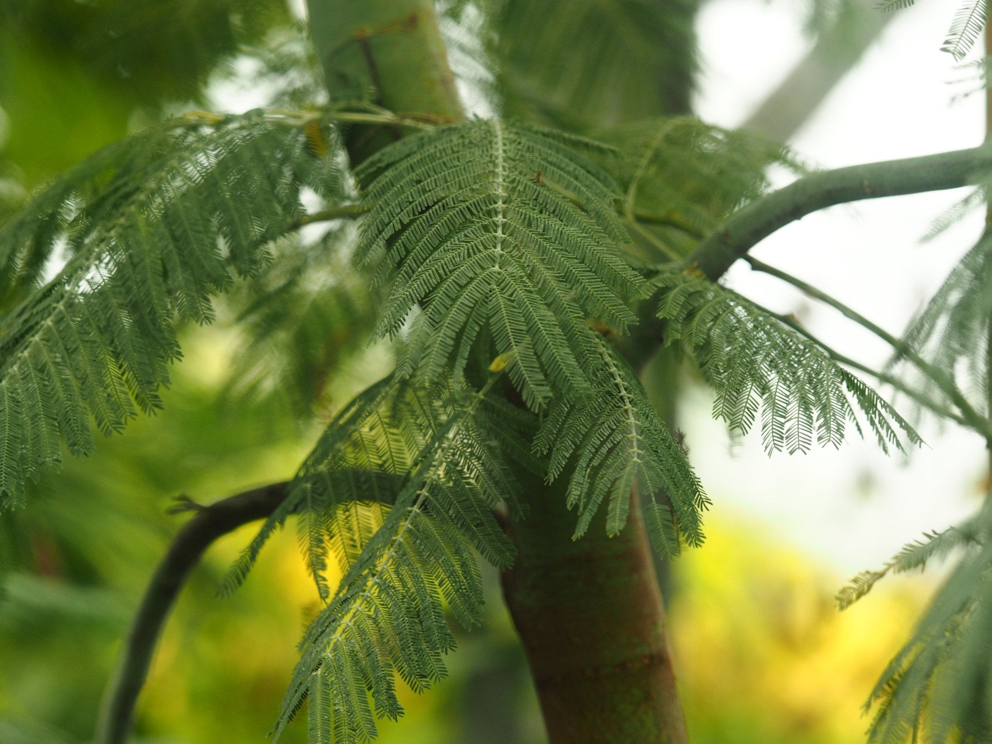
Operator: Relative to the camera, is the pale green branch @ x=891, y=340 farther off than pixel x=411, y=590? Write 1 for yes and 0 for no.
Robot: 1
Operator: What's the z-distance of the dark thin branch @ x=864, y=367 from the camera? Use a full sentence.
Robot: The z-distance from the camera to the dark thin branch @ x=864, y=367 is 509 millimeters.
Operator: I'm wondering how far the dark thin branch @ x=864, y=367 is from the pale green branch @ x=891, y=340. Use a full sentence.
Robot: Between the pale green branch @ x=891, y=340 and the dark thin branch @ x=864, y=367, the distance is 30 millimeters.
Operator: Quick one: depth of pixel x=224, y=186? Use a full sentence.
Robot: The scene depth at pixel x=224, y=186 is 507 millimeters.
